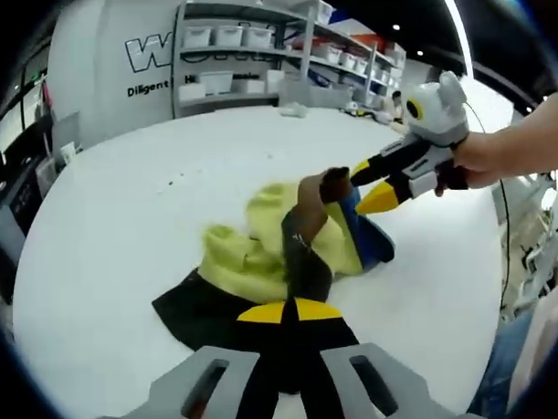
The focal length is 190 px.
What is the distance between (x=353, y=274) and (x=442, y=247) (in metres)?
0.21

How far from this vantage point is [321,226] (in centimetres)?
16.0

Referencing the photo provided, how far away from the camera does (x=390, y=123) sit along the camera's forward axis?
1.10 meters

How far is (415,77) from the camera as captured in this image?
3296 mm

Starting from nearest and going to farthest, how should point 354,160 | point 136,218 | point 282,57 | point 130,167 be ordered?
point 136,218, point 130,167, point 354,160, point 282,57

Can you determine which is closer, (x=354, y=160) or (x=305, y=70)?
(x=354, y=160)

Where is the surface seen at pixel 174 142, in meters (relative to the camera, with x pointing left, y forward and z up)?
(0.310, 0.493, 0.197)

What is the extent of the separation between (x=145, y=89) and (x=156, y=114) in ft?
1.26

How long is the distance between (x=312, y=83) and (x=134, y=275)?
3523 mm

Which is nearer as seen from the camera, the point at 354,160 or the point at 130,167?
the point at 130,167

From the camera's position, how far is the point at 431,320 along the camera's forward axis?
0.15 meters

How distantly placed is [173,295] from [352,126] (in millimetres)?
960

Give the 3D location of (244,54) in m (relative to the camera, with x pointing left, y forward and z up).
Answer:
(0.488, 1.960, 2.082)

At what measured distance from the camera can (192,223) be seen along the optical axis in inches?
10.12

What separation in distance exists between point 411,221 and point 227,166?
15.03 inches

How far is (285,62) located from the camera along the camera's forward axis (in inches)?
89.62

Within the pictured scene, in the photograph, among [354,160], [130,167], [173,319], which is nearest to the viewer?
[173,319]

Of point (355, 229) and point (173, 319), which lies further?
point (355, 229)

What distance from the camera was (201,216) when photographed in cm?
26.8

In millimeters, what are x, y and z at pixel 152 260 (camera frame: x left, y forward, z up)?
(158, 199, -63)

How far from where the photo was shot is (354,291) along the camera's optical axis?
194 millimetres

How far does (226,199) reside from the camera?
30.4cm

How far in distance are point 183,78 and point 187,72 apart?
3.46 inches
